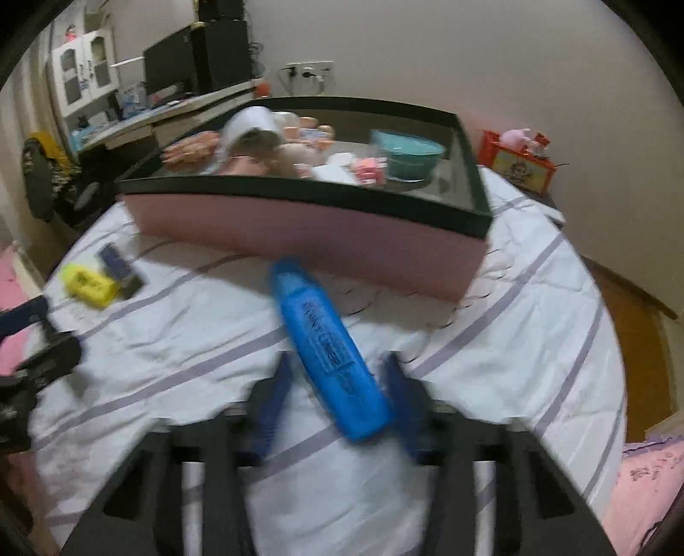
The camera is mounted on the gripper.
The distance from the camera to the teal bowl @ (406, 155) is 19.1 centimetres.
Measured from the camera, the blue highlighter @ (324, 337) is 11.5 centimetres away.
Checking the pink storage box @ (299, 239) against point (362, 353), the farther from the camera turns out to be the pink storage box @ (299, 239).
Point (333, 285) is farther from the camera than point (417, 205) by 4.3 centimetres.
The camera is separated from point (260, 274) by 15.7 centimetres.
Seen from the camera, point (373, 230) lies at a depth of 12.4 centimetres.
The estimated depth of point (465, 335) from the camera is 12.7 centimetres.
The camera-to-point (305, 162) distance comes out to 18.8 centimetres.
